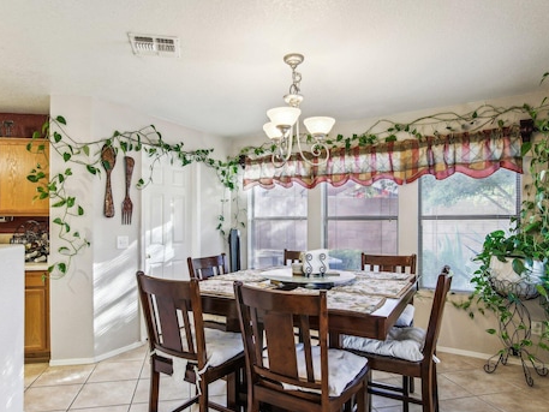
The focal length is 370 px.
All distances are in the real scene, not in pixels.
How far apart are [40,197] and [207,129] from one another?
203 cm

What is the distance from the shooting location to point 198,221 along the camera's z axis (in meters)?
4.57

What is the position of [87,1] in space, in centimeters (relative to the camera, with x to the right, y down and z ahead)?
(-99, -107, 194)

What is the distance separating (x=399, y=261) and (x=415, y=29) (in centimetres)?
171

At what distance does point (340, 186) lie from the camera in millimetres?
4314

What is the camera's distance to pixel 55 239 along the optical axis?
329 cm

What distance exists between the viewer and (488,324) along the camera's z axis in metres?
3.49

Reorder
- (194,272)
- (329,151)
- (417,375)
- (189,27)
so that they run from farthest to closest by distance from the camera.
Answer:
(329,151)
(194,272)
(189,27)
(417,375)

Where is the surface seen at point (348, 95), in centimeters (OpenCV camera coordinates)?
(67, -100, 339)

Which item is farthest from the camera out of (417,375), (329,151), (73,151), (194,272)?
(329,151)

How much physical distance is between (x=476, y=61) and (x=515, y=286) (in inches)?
69.9

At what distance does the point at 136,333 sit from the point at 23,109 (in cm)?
258

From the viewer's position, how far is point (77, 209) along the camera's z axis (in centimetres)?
331

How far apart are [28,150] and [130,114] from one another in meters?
1.03

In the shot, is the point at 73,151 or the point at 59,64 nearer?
the point at 59,64

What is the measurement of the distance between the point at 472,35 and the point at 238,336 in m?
2.31

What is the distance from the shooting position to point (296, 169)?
4469 millimetres

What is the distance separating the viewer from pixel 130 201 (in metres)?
3.71

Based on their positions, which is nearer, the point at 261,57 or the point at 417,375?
the point at 417,375

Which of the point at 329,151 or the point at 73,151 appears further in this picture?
the point at 329,151

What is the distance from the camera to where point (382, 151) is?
3.95 metres

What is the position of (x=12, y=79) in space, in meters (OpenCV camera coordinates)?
(-2.13, -1.02, 2.96)

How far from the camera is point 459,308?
3.62 meters
